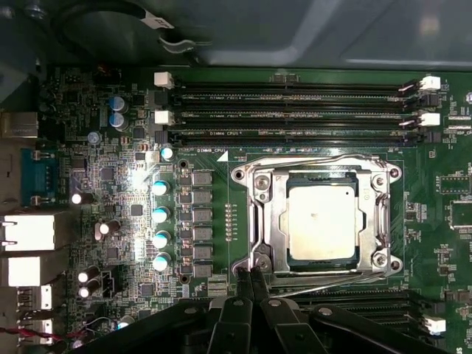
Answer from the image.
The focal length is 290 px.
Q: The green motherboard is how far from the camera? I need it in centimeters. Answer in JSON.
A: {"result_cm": 16.9}
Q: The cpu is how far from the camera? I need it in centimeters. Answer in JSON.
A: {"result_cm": 16.8}
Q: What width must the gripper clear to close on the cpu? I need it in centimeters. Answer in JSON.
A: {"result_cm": 3.9}
